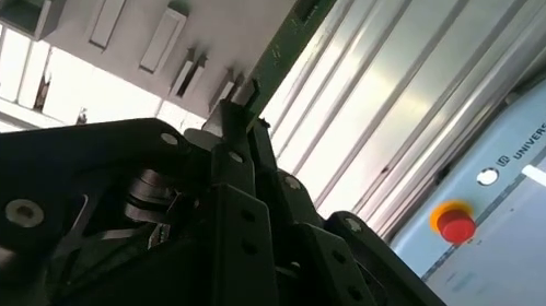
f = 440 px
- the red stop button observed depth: 37 centimetres
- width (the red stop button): 3 centimetres
